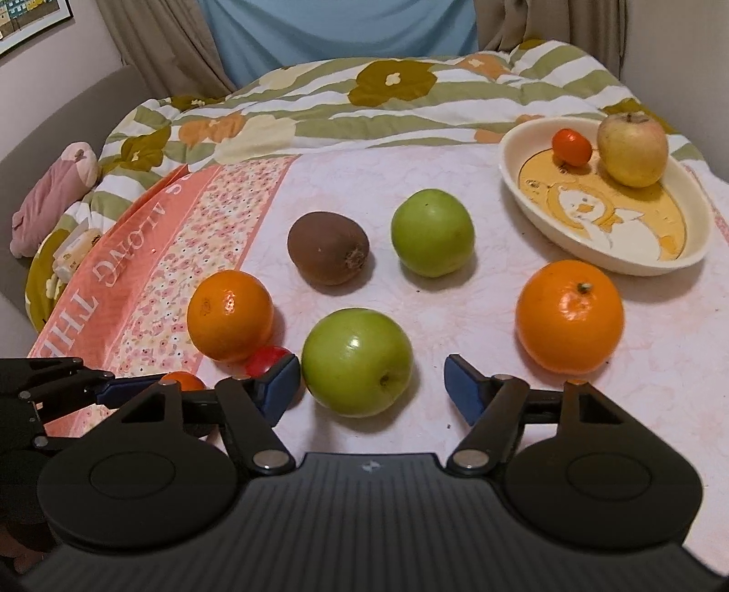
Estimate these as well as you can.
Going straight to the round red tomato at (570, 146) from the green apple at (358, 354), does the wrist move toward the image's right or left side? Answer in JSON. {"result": "right"}
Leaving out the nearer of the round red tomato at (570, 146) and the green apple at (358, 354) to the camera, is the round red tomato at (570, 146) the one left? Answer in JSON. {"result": "yes"}
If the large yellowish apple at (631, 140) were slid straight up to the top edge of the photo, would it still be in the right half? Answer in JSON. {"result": "yes"}
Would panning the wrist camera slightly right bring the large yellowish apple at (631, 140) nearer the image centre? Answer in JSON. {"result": "yes"}
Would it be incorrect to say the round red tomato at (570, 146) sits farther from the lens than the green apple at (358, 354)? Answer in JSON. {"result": "no"}
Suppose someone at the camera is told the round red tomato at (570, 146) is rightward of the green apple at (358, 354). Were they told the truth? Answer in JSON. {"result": "yes"}
